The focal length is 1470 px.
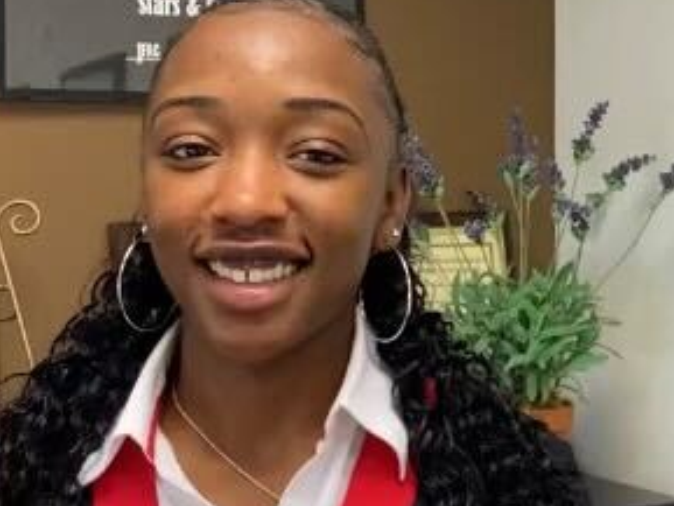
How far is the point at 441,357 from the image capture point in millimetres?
1240

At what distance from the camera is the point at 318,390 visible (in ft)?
3.71

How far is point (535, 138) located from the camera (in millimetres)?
2315

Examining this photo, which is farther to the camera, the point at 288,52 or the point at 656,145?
the point at 656,145

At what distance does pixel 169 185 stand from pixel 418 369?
0.30 m

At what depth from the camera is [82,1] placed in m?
1.92

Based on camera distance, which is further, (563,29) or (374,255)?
(563,29)

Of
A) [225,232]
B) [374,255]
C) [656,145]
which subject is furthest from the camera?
[656,145]

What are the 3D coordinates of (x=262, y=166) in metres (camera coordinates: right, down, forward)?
(-0.05, -0.06, 1.01)

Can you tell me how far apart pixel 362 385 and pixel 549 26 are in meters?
1.32

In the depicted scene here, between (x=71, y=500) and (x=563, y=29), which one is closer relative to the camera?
(x=71, y=500)

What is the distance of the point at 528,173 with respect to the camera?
6.96 ft

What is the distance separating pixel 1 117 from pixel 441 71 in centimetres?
71

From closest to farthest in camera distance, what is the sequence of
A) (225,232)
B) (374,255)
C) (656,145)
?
(225,232), (374,255), (656,145)

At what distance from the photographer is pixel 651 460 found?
216 centimetres

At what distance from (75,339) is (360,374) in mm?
260

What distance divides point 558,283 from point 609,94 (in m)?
0.37

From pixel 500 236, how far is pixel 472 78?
256mm

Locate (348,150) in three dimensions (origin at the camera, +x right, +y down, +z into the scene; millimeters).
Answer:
(8, -73, 1050)

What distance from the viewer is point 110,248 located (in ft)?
6.41

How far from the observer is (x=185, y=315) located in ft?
3.59

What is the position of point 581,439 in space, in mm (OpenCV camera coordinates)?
(376, 287, 2297)

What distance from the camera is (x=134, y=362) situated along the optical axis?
122 centimetres
